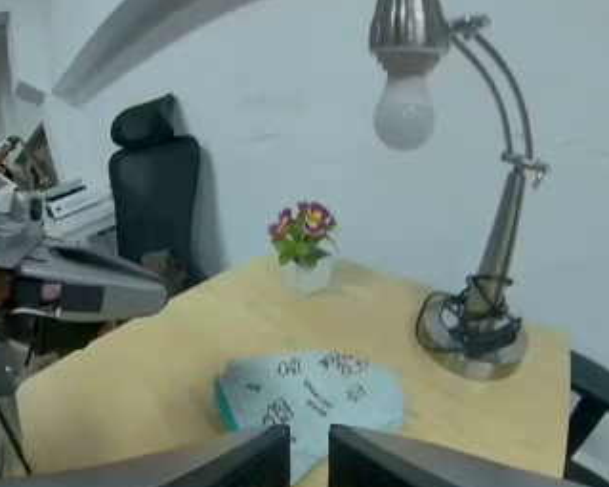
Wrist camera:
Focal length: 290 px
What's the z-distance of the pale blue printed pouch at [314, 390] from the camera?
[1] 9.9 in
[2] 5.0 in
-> [1] 9.9 in
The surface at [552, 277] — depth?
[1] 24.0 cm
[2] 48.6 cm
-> [2] 48.6 cm
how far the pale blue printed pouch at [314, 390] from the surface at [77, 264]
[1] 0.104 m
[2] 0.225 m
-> [2] 0.225 m
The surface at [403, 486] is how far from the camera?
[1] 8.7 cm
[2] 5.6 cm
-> [2] 5.6 cm
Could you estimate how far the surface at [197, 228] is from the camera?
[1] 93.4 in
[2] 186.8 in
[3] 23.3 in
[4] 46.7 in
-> [4] 46.7 in
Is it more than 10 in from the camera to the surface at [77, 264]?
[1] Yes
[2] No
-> [2] No
